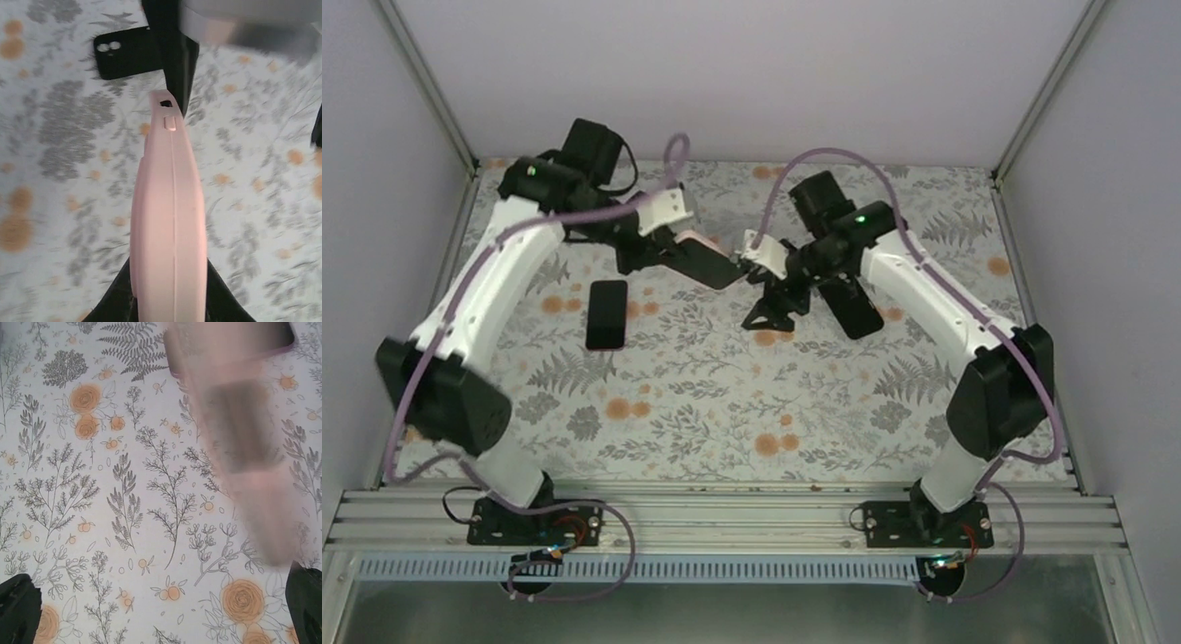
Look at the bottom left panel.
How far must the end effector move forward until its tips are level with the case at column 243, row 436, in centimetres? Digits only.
23.7
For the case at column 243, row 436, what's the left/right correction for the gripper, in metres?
right 0.079
